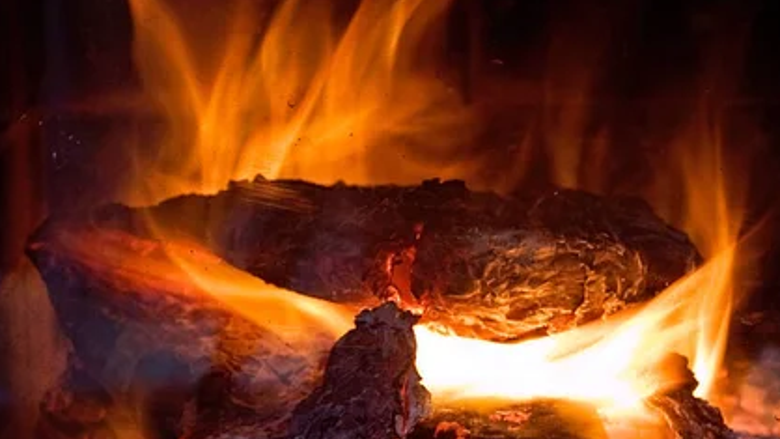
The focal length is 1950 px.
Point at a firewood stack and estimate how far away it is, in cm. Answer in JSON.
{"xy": [370, 421], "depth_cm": 84.2}
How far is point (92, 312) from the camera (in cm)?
93.5
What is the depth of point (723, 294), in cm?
95.4
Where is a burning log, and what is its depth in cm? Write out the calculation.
Position in the image: (422, 251)
Endpoints: (53, 223), (691, 268)
Size in the image = sqrt((691 - 53)^2 + (268 - 223)^2) = 640 px
Real size: about 29.8 cm
Distance = focal length * real size / size in the image = 1950 * 29.8 / 640 = 90.8 cm
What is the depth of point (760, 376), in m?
0.964
